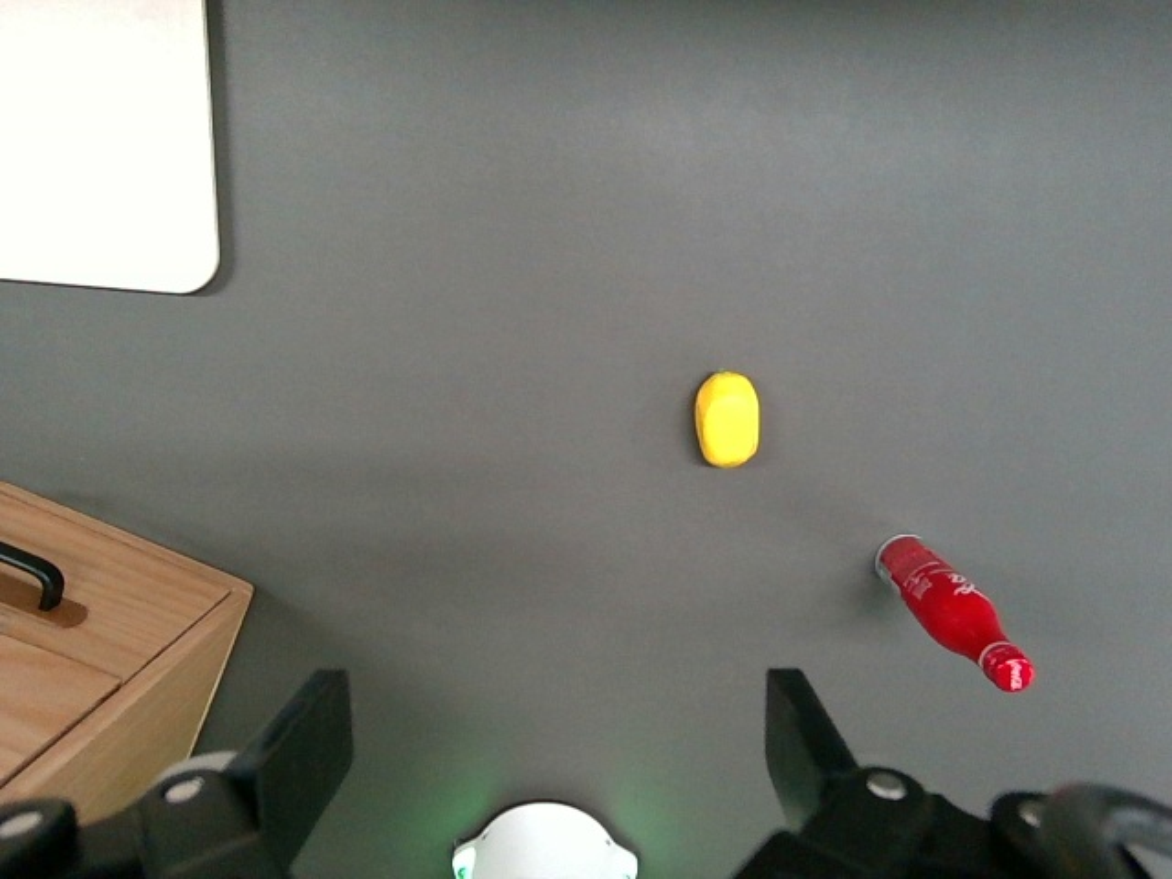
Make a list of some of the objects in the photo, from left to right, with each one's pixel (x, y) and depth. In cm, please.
1. wooden drawer box: [105, 689], 46.9 cm
2. white rectangular board: [107, 152], 55.1 cm
3. yellow oval object: [727, 405], 56.4 cm
4. red bottle: [944, 601], 53.0 cm

